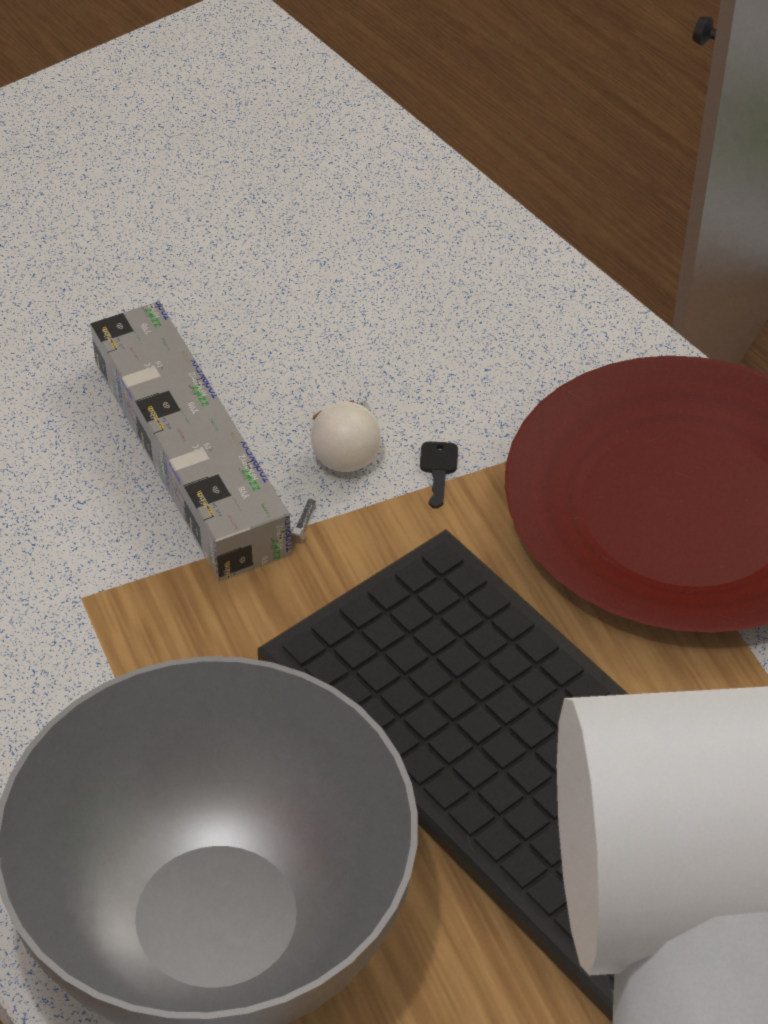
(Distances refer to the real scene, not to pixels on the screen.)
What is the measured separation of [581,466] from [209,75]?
1.424ft

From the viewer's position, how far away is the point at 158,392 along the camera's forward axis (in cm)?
118.3

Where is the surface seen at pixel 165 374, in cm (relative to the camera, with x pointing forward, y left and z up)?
(119.3, 12.5, 7.8)

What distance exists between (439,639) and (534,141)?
1759 millimetres

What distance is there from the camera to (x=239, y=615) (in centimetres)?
112.2

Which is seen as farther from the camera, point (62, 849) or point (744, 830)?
point (62, 849)

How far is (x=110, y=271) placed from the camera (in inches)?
51.23

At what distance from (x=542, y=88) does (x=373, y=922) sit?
2.027 metres

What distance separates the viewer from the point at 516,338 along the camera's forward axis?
126.3 centimetres

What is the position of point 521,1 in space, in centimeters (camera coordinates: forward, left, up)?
(295.6, -19.4, 72.2)

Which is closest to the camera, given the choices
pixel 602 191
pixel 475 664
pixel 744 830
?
pixel 744 830

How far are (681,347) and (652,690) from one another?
25.8 cm

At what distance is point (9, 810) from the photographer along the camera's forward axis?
952mm

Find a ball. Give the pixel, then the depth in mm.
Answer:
[345, 436], 1162 mm

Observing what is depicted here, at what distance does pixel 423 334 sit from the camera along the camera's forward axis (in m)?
1.265

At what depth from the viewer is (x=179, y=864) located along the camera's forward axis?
1016 mm

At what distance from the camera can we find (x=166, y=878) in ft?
3.317

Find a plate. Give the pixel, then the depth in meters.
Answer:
[651,491], 1.177 meters

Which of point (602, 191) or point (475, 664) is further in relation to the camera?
point (602, 191)
